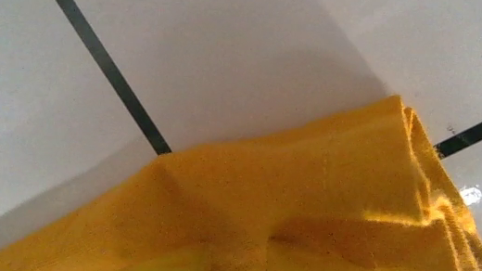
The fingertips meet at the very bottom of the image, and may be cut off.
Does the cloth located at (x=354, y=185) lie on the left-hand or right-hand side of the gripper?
right
